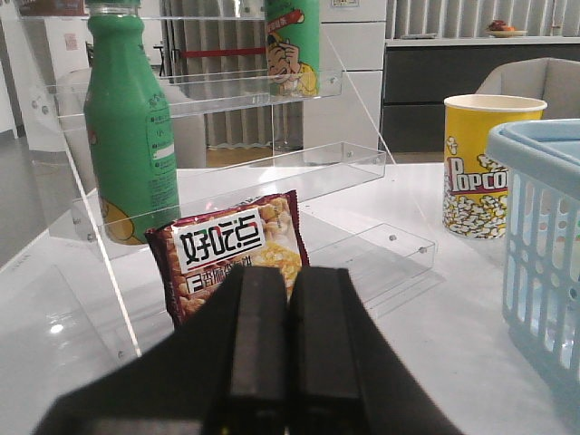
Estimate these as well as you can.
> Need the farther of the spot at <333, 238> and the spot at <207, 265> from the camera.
spot at <333, 238>
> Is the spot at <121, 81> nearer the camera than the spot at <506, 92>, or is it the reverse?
spot at <121, 81>
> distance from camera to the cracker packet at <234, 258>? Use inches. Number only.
14.6
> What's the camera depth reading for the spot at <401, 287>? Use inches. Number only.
19.4
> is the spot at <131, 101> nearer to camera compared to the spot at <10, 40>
Yes.
